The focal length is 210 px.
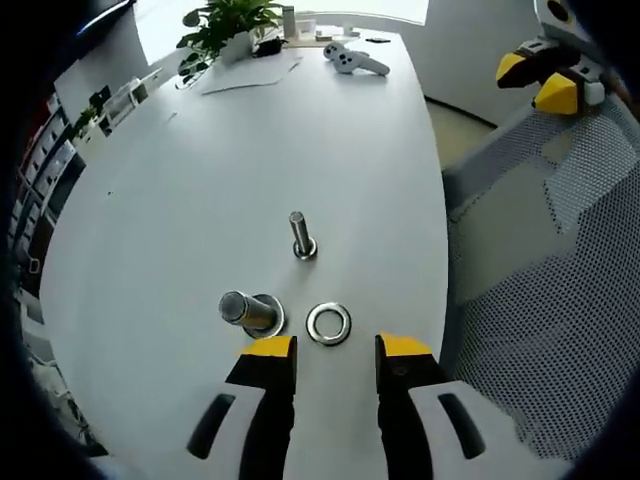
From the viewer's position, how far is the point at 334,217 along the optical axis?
0.205 metres

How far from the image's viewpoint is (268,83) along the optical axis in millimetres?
364

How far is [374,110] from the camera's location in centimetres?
29.8

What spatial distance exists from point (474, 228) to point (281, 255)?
215mm

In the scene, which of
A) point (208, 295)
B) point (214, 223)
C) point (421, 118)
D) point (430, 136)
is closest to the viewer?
point (208, 295)

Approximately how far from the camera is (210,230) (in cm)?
19.8

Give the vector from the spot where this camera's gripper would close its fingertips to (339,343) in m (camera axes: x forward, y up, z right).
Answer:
(0.030, -0.030, 0.008)

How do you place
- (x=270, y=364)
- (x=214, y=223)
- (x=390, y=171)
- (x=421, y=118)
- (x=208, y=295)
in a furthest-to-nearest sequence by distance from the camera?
(x=421, y=118) > (x=390, y=171) > (x=214, y=223) > (x=208, y=295) > (x=270, y=364)

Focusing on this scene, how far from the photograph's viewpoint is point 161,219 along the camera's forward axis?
20.6cm

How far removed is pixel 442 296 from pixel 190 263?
0.816 ft

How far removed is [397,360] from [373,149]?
244 mm

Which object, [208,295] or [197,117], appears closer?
[208,295]

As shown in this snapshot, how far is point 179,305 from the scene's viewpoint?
0.533 feet

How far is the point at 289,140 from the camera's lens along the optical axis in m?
0.258

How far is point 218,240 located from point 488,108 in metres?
2.572

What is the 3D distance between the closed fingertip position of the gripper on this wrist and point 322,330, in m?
0.040

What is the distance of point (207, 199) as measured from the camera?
21.6cm

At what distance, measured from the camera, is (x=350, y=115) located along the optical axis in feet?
0.945

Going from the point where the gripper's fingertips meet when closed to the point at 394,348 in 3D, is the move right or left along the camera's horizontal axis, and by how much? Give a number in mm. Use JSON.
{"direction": "right", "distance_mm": 31}

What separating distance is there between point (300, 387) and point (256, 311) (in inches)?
3.17

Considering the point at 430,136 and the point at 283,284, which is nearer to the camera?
the point at 283,284

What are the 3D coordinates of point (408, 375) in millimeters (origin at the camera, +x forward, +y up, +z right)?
(66, -51, 29)

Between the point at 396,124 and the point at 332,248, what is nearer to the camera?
the point at 332,248

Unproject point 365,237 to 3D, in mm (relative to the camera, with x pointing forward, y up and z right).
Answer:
(195, 5, 30)

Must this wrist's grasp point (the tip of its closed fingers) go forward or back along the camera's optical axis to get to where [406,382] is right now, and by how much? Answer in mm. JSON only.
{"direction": "back", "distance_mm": 62}

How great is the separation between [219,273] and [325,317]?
0.107m

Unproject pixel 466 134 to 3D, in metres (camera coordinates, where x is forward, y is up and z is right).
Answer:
(1.494, 1.007, 1.242)
